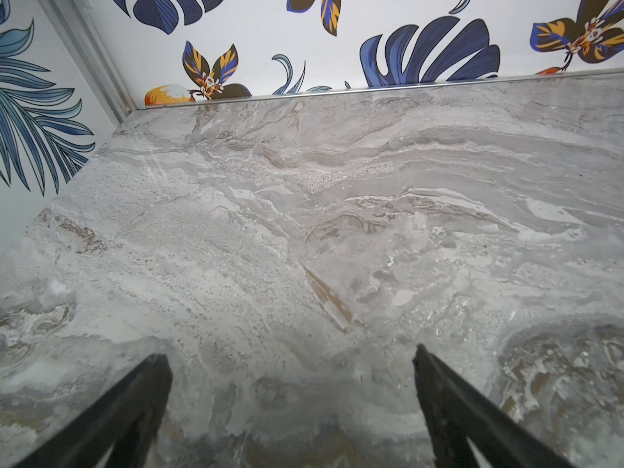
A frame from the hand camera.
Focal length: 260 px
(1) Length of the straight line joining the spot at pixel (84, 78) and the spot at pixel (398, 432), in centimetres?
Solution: Around 47.8 cm
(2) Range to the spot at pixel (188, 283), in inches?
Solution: Around 7.4 in
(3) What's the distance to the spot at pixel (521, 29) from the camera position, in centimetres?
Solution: Around 35.6 cm
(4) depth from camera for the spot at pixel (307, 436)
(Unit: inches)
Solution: Around 5.3 in
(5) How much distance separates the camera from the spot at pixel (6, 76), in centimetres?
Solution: Around 23.7 cm
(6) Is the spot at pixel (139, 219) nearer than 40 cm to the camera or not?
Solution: Yes
